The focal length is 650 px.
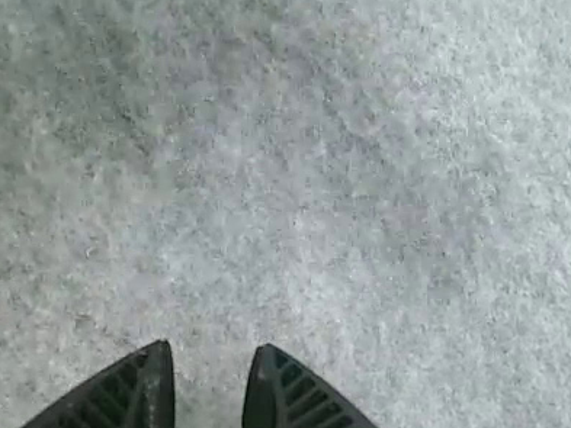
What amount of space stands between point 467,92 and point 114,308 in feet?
0.633

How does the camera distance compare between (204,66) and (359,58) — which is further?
(359,58)

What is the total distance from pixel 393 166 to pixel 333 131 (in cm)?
2.9

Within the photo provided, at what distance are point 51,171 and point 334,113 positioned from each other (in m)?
0.110

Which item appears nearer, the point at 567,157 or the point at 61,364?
the point at 61,364

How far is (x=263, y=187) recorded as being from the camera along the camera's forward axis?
0.212m

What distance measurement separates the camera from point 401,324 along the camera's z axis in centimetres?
23.1

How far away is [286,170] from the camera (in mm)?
221

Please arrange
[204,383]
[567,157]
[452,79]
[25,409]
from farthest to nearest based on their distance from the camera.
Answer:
[567,157] > [452,79] > [204,383] > [25,409]

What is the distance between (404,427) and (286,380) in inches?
4.23

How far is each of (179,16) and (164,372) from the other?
130 mm

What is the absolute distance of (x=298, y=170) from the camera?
224 mm

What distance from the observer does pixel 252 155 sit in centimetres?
21.3

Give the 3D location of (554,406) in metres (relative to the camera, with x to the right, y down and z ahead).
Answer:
(0.107, 0.077, 0.267)

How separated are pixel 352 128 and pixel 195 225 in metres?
0.082

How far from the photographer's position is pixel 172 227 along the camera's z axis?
188 mm

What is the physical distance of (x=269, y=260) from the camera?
205 mm

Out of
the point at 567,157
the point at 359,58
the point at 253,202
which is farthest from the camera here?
the point at 567,157

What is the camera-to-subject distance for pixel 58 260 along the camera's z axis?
0.541 ft

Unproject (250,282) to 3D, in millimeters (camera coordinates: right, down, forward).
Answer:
(-11, 21, 198)

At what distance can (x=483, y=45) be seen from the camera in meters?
0.315

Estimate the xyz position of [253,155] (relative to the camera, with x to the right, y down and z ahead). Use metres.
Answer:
(-0.010, -0.019, 0.213)
